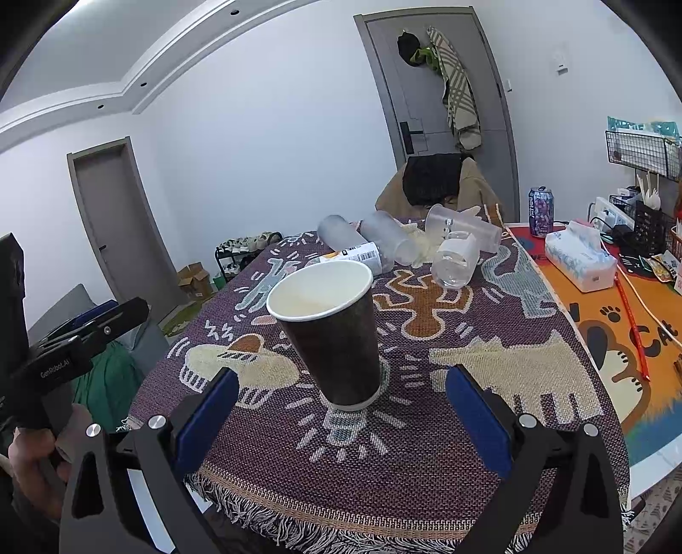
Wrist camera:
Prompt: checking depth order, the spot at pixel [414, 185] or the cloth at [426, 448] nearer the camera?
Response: The cloth at [426, 448].

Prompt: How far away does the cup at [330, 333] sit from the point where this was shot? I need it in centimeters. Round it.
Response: 18 centimeters.

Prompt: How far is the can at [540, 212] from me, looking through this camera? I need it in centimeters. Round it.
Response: 44 centimeters.

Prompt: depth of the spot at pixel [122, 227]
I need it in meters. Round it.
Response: 1.89 meters.

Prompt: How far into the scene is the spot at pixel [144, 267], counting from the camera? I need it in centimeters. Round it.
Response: 217 centimeters.

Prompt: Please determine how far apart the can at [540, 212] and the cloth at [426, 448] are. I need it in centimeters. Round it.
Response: 54 centimeters.

